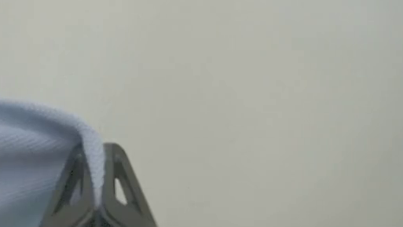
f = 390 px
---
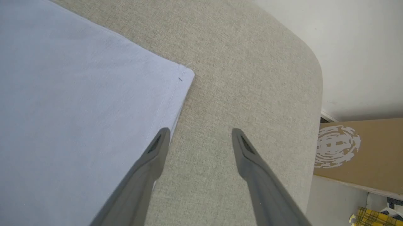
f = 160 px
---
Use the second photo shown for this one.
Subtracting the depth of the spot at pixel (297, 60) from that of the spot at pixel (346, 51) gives 13.5 centimeters.
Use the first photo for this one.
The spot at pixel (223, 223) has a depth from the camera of 58.9 centimeters.
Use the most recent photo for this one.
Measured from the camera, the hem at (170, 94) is 16.0 centimeters away.
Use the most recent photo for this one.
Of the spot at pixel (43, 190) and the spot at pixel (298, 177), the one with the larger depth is the spot at pixel (298, 177).
